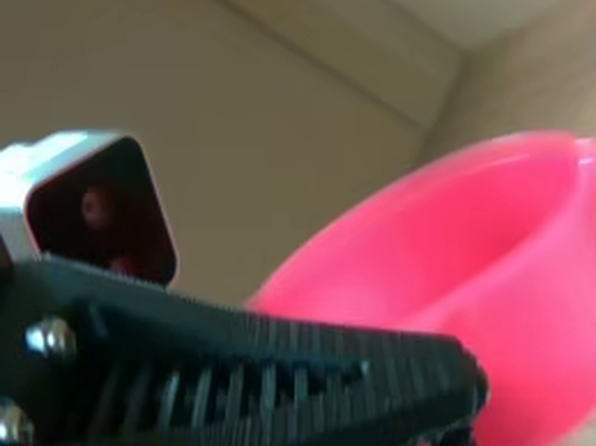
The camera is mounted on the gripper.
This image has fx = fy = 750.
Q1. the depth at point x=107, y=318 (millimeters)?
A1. 118 mm

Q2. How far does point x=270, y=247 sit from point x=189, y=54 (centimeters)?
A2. 23.4 cm

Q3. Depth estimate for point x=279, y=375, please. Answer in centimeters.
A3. 10.8 cm

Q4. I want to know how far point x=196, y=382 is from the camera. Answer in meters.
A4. 0.113 m

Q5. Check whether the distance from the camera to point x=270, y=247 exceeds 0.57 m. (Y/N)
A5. Y

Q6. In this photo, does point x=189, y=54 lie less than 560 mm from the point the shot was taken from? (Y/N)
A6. N

